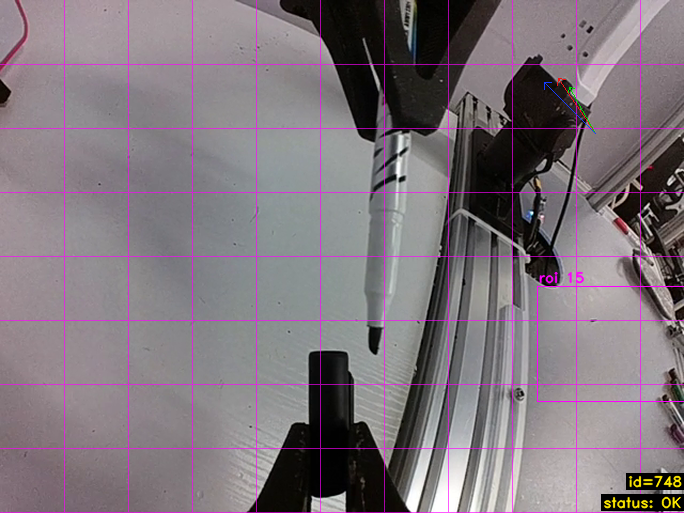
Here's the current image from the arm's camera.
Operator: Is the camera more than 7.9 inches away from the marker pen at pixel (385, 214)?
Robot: nope
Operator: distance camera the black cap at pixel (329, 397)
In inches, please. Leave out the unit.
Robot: 3.6
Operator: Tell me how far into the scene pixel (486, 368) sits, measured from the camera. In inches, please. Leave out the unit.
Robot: 9.7
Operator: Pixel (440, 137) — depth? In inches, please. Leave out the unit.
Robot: 17.8
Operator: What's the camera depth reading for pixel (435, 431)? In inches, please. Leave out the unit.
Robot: 8.1
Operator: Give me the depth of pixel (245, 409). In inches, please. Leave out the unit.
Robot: 7.2
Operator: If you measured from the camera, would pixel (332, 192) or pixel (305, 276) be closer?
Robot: pixel (305, 276)
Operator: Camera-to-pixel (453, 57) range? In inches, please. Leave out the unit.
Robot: 3.9
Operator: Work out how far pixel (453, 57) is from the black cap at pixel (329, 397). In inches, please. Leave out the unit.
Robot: 4.2
